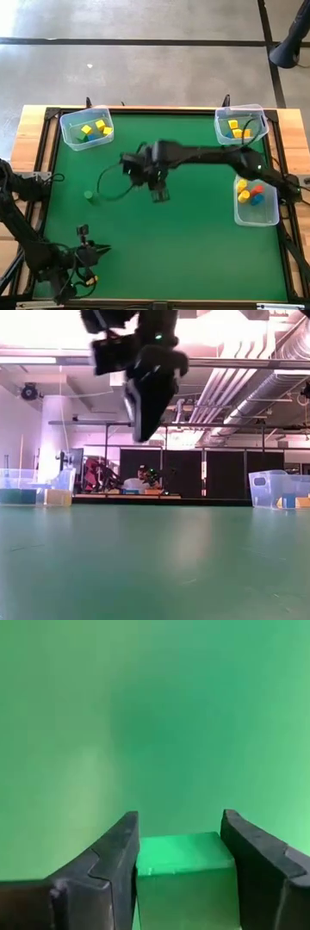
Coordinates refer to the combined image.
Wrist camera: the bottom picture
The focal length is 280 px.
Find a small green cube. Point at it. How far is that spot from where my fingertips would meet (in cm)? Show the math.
Where the fingertips would meet: at (184, 822), depth ~ 10.9 cm
Small green cube: at (184, 870), depth ~ 7.7 cm
Ahead = object depth - fingertip depth = 7.7 - 10.9 = -3.2 cm
Right of the fingertips ~ -0.3 cm
Down from the fingertips ~ 0.8 cm
Total distance = sqrt(ahead**2 + right**2 + down**2) = sqrt((-3.2)**2 + (-0.3)**2 + 0.8**2) = 3.3 cm
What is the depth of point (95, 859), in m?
0.07
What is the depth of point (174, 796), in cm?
20.3
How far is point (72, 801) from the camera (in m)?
0.20
